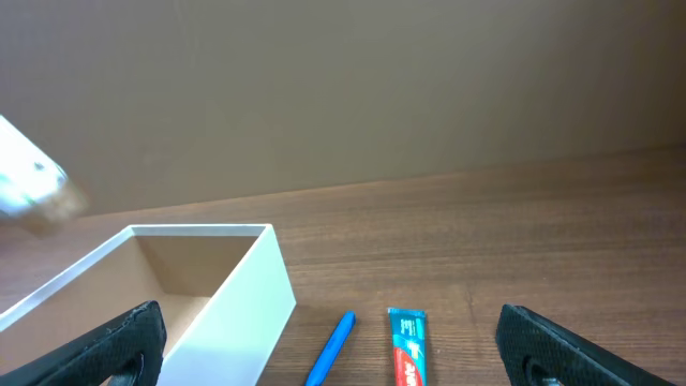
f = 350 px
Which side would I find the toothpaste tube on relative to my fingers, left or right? right
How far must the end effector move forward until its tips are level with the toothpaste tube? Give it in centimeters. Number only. 16.9
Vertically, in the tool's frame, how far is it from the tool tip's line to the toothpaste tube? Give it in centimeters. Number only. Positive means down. 16.8
